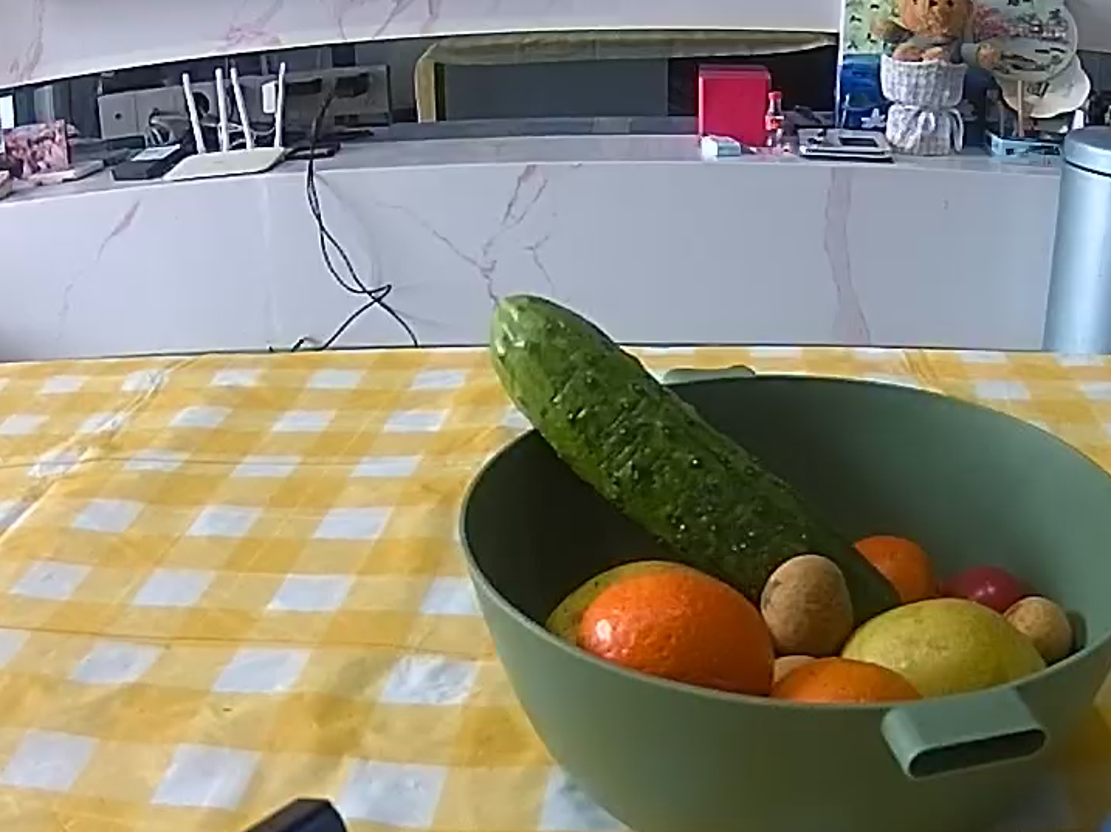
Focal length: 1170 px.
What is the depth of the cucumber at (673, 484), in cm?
35.6
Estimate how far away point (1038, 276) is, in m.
1.83
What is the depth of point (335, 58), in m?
1.88
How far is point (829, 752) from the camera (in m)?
0.25
